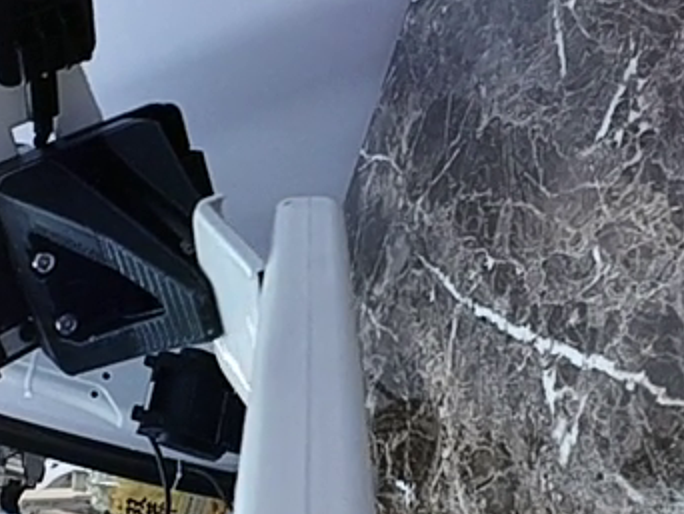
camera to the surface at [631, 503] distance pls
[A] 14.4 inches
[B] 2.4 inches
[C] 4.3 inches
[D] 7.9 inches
D
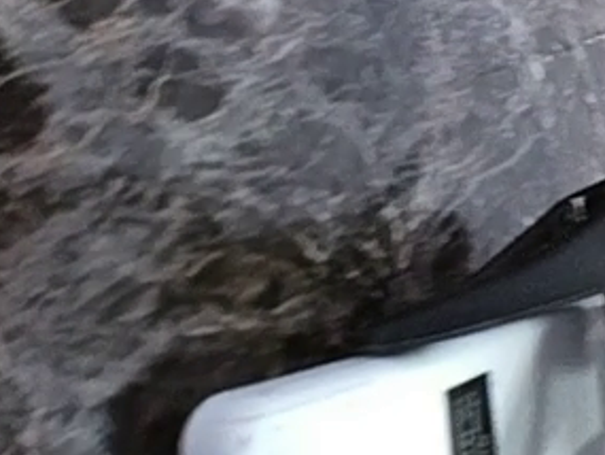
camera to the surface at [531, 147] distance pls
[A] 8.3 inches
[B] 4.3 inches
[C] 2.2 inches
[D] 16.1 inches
A
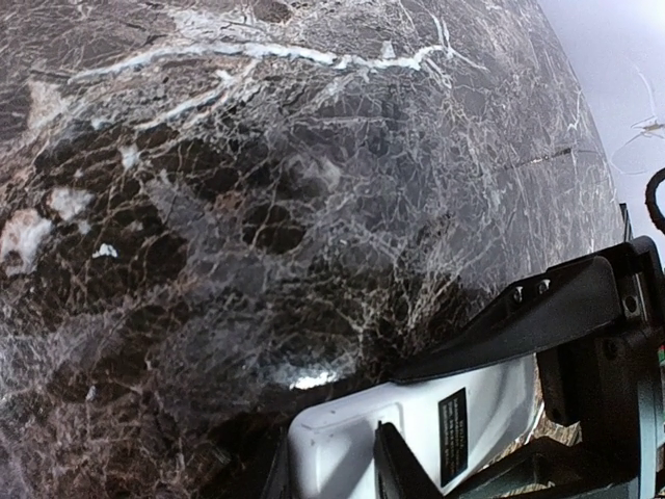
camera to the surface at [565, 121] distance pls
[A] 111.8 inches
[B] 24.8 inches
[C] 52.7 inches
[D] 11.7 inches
D
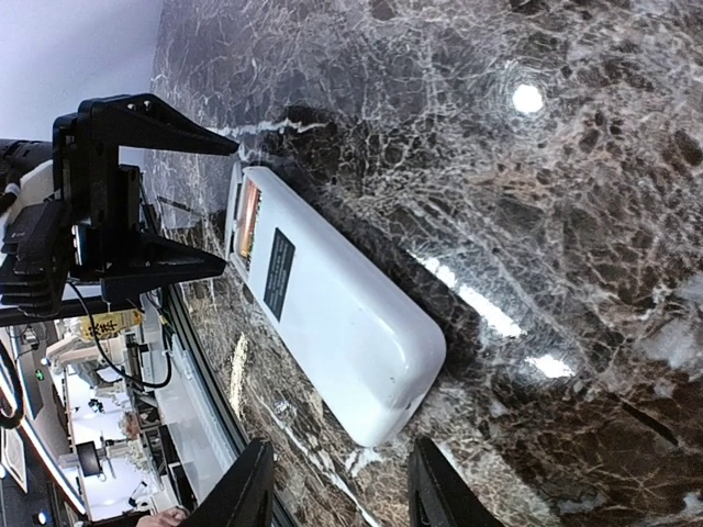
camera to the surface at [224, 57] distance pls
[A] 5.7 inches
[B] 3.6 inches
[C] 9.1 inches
C
